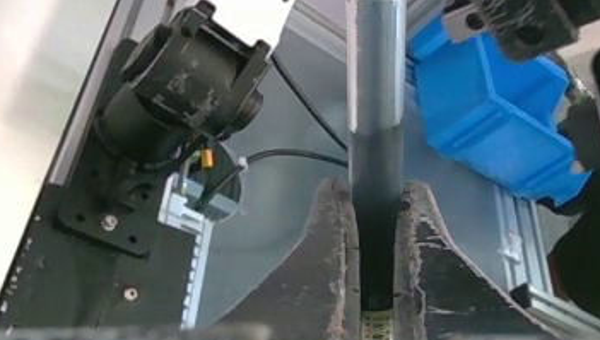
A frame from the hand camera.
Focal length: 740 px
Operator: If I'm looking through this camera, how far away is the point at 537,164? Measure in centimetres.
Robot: Looks like 87.7 centimetres.
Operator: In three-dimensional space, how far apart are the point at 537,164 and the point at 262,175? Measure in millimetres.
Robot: ~377 millimetres
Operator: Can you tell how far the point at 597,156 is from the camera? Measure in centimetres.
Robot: Around 22.8 centimetres.
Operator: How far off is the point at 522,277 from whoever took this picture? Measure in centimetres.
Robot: It's about 85.0 centimetres away.
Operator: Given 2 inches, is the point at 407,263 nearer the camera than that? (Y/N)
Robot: N
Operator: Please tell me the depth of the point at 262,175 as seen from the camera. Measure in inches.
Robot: 27.0 inches, roughly.
